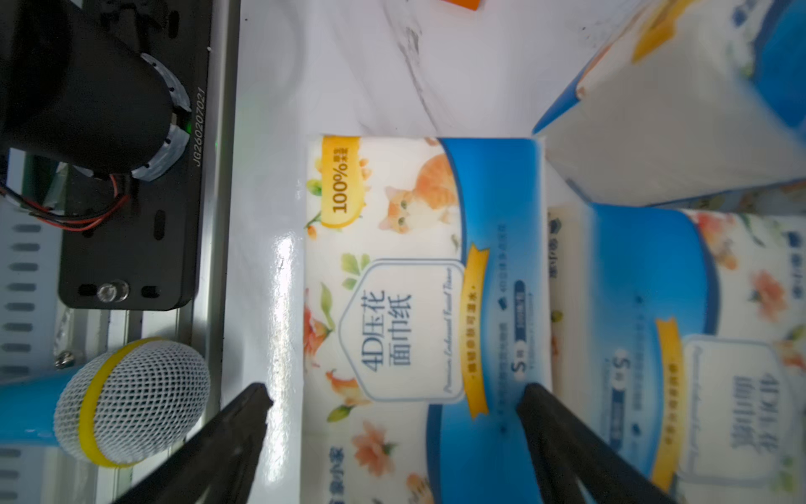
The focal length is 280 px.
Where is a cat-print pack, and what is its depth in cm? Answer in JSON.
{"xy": [423, 337], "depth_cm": 9.5}
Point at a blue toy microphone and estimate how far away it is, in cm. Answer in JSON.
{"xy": [113, 410], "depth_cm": 11.7}
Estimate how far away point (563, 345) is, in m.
0.104
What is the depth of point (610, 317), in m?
0.098
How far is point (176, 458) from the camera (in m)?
0.065
